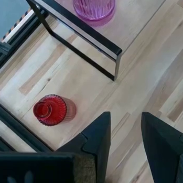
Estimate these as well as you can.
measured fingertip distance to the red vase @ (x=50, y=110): 21 centimetres
